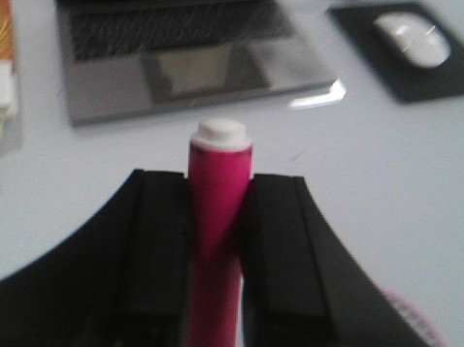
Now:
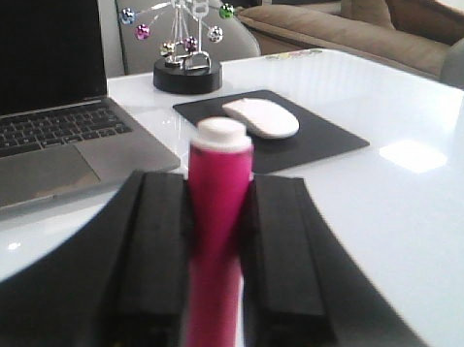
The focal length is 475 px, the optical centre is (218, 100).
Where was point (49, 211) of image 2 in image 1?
[231, 107]
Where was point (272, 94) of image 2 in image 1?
[422, 9]
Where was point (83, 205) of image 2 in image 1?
[257, 109]
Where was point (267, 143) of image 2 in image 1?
[412, 72]
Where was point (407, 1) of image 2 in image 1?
out of view
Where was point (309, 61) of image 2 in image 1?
out of view
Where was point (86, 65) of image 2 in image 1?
out of view
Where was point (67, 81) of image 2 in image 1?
out of view
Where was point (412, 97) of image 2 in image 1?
out of view
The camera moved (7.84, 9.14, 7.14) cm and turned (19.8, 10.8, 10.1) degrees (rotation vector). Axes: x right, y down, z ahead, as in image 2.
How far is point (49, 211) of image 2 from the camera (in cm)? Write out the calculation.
In image 1: (231, 107)
Lens distortion: small
With the camera's turn undone = (231, 107) rotated by (-19.8, -10.8, -10.1) degrees = (155, 285)
Shift in x = 155 − 49 = 106 px
Pixels from centre = 155 − 218 = -63 px
Depth = (focal length × move right − pixels from centre × move ahead) ÷ shift = (475 × 7.84 − (-63) × 7.14) ÷ 106 = (3724 − (-449.82)) ÷ 106 = 4173.82 ÷ 106 = 39.4 cm
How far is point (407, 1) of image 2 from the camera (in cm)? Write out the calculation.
In image 1: out of view, so can't triangulate
Estimated depth ≈ 133.0 cm
